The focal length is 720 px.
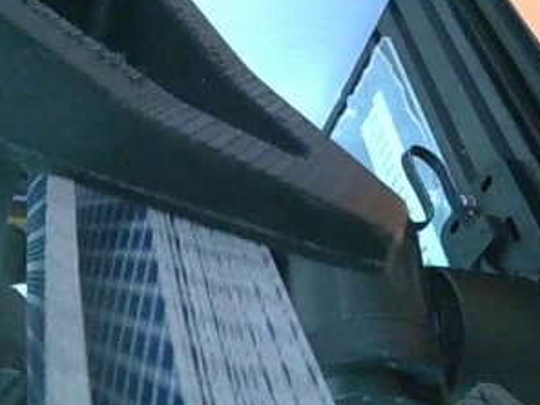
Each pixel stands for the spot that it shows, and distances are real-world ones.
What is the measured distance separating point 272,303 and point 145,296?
0.013 meters

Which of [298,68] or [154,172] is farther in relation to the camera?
[298,68]

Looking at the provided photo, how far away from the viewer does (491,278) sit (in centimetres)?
32.3

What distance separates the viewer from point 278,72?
1.961 ft

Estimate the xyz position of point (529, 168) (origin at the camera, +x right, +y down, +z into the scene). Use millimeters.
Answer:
(134, -18, 373)

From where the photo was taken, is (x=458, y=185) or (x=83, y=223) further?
(x=458, y=185)

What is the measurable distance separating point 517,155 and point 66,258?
345 mm

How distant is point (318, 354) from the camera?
259mm

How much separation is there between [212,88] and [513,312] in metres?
0.245

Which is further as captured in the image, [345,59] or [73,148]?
[345,59]

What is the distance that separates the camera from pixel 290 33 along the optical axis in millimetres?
567

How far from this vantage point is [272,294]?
73mm

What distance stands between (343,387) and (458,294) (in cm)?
7.2

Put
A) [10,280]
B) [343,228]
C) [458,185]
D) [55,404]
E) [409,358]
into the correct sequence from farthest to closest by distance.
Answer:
1. [458,185]
2. [409,358]
3. [10,280]
4. [343,228]
5. [55,404]

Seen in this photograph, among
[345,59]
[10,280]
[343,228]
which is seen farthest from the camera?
[345,59]

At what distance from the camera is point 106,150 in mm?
76

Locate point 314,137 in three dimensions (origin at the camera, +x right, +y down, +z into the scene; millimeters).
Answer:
(6, -9, 94)

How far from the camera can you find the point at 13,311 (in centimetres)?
14.5

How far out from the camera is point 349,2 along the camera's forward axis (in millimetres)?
551

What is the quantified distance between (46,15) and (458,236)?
35.9cm

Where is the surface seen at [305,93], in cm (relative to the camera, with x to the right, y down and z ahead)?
(3.1, -9.5, 62.1)

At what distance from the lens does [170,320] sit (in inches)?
2.45
